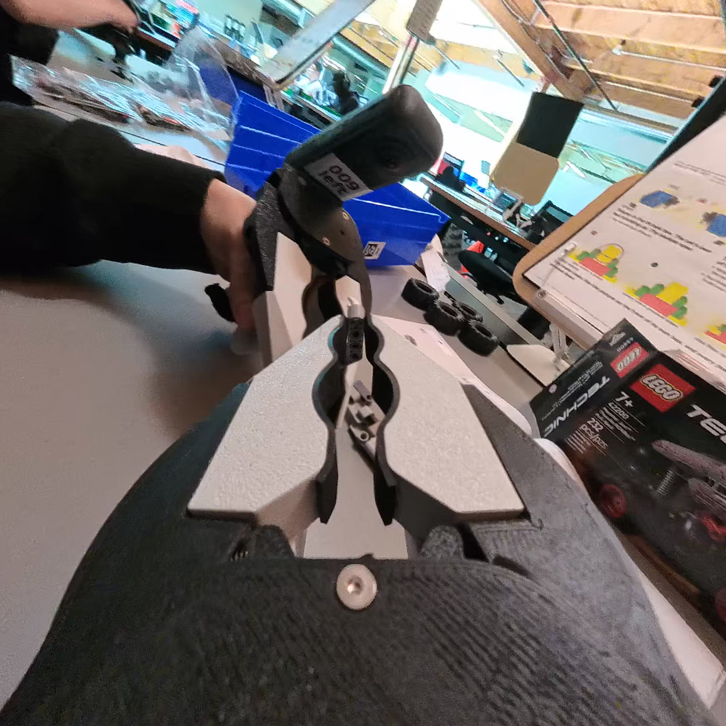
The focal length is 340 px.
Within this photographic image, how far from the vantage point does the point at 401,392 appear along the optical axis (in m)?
0.09

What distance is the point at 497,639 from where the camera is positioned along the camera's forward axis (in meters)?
0.05

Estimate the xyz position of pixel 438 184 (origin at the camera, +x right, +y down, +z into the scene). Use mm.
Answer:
(503, -1196, 2240)

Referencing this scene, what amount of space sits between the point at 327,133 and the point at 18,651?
0.27 m

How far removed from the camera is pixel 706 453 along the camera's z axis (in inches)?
10.78

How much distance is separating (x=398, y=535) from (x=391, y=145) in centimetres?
22.8

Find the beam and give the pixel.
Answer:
(354, 338)

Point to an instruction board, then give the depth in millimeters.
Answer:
(654, 250), 427 millimeters

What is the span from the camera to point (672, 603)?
10.95 inches

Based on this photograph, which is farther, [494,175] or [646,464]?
[494,175]

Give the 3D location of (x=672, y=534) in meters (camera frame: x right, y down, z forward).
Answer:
(0.253, 0.139, 0.293)

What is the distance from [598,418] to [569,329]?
161 mm

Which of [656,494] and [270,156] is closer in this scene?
[656,494]

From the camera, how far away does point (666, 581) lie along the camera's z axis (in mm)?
295

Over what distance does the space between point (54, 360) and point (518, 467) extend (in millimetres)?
248

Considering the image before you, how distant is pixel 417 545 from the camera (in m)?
0.09

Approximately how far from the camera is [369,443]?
247 mm

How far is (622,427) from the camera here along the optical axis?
1.028ft

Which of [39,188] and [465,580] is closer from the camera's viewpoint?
[465,580]
